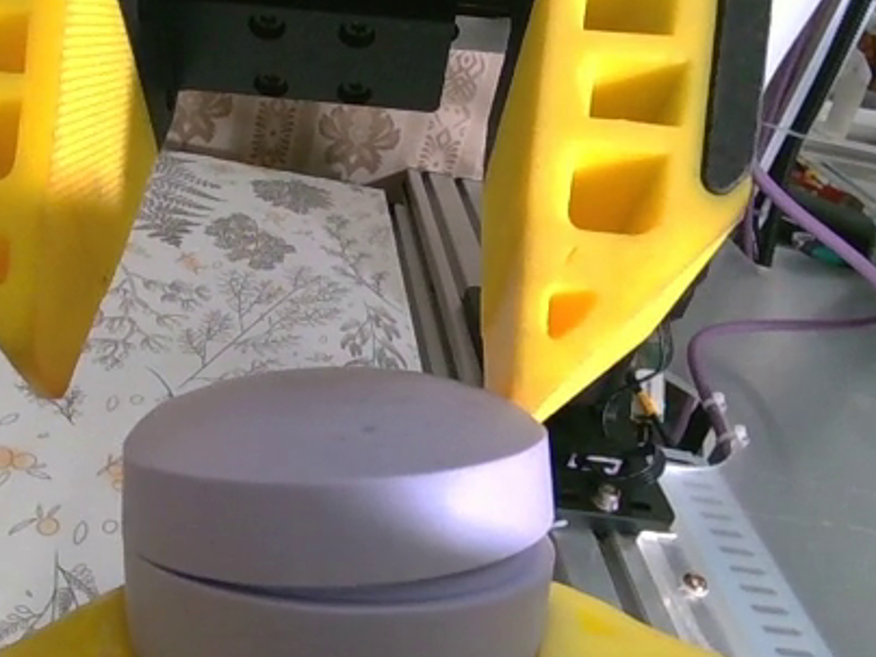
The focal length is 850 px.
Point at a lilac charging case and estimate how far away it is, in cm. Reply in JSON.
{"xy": [339, 554], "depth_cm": 6.1}
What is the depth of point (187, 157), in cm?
64.0
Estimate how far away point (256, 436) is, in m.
0.07
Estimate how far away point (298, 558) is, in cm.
6.1
